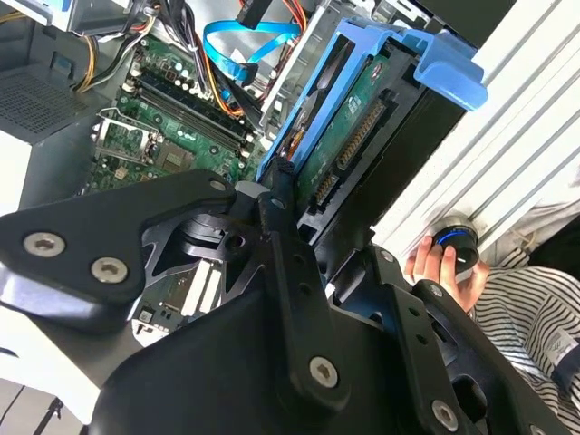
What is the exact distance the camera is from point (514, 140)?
0.448m

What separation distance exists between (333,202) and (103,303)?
0.086 meters

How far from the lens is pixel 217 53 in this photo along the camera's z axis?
9.44 inches

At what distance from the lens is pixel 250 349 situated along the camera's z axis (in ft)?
0.227

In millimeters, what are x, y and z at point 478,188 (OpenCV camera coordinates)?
(259, -37, 485)

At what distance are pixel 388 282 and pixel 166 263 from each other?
6.7 centimetres

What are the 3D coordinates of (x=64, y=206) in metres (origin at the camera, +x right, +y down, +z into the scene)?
(-0.047, -0.002, 0.074)

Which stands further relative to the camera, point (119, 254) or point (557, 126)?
point (557, 126)

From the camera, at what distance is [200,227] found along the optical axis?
10.7 cm

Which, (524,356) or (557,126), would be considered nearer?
(557,126)

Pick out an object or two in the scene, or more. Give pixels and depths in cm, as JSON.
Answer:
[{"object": "striped sleeve", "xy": [517, 318], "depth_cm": 75.8}]

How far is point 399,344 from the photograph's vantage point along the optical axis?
8.0cm

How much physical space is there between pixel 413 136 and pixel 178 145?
381 millimetres

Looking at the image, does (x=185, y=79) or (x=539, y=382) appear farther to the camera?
(x=539, y=382)

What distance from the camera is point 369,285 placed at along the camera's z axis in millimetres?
115

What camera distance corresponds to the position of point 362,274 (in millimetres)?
124

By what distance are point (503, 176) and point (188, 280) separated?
1.459 ft

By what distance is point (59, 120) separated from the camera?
1.150ft
